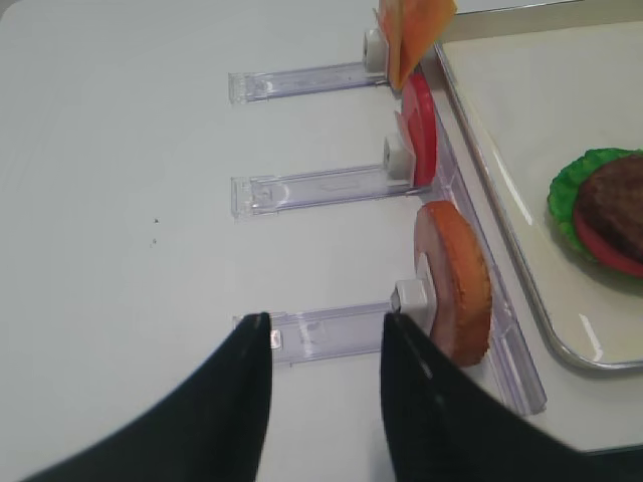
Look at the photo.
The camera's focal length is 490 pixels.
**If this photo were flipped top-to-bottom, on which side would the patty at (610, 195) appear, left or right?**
right

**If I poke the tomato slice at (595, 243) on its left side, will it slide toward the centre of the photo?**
no

